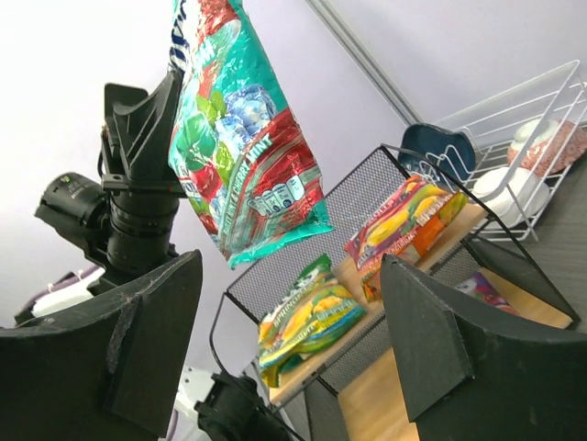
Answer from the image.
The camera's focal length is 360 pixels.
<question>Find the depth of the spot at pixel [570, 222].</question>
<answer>About 18.4 inches.</answer>
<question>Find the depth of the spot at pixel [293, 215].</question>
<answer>About 6.9 inches.</answer>
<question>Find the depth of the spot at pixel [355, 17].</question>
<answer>About 32.9 inches.</answer>
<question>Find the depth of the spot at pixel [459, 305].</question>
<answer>About 3.5 inches.</answer>
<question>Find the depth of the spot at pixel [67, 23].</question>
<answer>About 29.0 inches.</answer>
